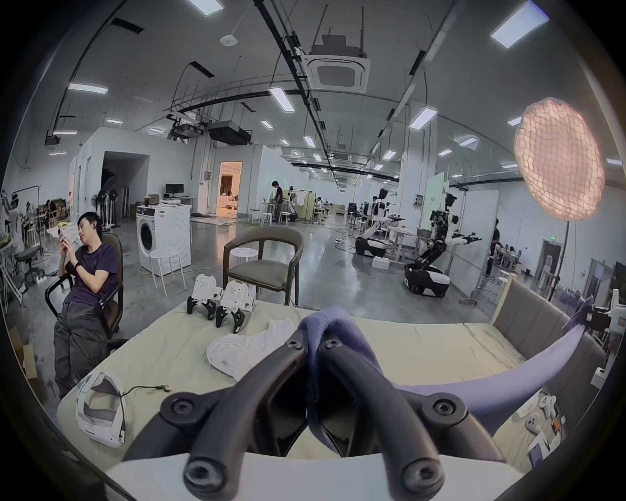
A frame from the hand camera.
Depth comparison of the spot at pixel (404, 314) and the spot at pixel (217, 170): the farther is the spot at pixel (217, 170).
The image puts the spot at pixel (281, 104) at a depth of 357 centimetres.
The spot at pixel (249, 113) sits 540 centimetres from the camera.
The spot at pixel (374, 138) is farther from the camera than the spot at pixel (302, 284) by 406 centimetres.
